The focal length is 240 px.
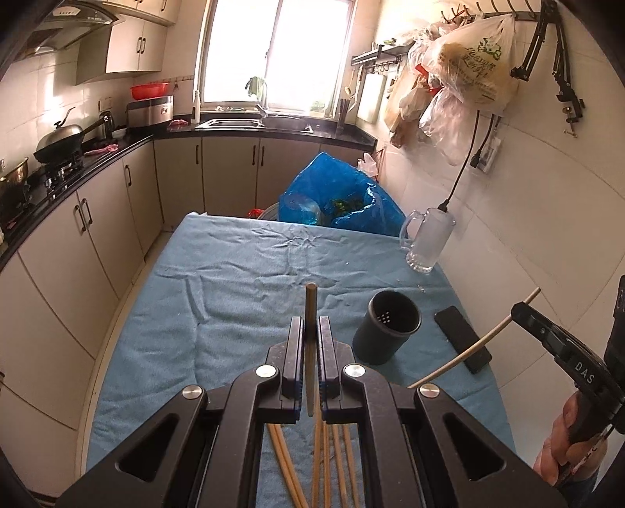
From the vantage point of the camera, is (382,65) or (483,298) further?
(382,65)

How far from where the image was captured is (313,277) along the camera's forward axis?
489 millimetres

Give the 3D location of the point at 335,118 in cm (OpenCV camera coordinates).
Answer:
(20.3, -114.5, 168.1)

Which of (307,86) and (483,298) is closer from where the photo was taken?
(483,298)

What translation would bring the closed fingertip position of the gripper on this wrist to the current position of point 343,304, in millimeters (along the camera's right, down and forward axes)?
(62, 46, 317)

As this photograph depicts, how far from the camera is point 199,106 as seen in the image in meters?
1.330

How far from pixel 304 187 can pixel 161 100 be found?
3.871 ft

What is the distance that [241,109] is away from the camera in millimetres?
1617

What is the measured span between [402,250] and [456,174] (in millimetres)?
353

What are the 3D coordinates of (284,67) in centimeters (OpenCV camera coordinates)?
(-20.7, -154.9, 144.6)

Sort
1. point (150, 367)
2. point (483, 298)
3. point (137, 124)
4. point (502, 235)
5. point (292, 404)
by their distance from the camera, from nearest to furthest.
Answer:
point (292, 404)
point (150, 367)
point (502, 235)
point (483, 298)
point (137, 124)

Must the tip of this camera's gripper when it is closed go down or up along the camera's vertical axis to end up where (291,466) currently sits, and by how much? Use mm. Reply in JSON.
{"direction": "down", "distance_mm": 218}

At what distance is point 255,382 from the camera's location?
72 mm

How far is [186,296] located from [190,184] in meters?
1.310

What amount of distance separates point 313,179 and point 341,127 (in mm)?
1187

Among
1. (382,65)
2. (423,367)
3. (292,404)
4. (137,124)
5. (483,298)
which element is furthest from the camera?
(382,65)

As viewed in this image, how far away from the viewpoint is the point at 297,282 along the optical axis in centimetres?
47.1

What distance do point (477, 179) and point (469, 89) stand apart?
281 millimetres

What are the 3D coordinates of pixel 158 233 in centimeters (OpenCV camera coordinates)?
(-112.5, -20.9, 150.5)

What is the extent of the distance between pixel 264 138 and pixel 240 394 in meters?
1.460

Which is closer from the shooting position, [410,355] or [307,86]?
[410,355]

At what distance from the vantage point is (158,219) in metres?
1.488

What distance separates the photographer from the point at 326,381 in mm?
75

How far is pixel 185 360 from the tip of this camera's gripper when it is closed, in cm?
27.6

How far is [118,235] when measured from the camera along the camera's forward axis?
98.2 centimetres

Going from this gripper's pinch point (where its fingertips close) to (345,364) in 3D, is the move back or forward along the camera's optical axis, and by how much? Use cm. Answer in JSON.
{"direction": "back", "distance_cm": 4.5}

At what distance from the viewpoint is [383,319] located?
0.364 m
